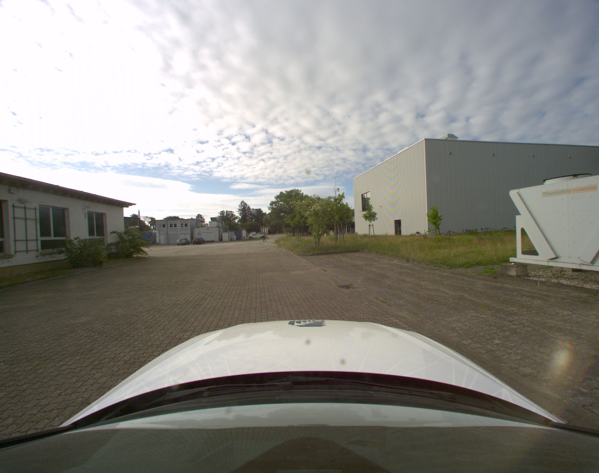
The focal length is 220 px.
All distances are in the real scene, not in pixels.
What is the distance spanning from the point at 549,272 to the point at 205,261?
15.3 m

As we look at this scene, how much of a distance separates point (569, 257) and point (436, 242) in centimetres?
966

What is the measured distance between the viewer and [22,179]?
9142 millimetres

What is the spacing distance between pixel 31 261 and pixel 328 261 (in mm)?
13559

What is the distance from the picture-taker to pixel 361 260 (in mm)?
11448

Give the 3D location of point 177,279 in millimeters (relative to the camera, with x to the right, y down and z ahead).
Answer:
(-4718, 1652, 8393)

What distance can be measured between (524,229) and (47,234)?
1931 cm

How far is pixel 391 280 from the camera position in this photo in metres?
7.03

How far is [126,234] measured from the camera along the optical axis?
16293 millimetres

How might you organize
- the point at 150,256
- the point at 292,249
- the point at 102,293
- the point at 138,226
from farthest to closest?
the point at 138,226, the point at 150,256, the point at 292,249, the point at 102,293

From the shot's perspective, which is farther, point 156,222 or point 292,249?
point 156,222

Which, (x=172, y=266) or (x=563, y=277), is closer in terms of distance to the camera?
(x=563, y=277)

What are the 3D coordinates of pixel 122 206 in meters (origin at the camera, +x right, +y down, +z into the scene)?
(-13.46, -2.10, 16.63)

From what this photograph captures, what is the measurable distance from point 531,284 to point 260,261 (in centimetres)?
1112

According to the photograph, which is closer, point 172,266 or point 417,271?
point 417,271

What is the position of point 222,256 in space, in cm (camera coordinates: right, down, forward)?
(-606, 155, 1680)

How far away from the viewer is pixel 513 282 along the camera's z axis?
593cm

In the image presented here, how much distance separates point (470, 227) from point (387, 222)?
42.8 ft

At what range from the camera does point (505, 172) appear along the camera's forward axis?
1408 inches

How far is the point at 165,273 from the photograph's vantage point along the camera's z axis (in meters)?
10.1

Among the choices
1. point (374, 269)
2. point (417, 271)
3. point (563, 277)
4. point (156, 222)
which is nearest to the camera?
point (563, 277)

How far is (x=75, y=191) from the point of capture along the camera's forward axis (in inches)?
467

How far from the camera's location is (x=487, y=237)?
48.3ft
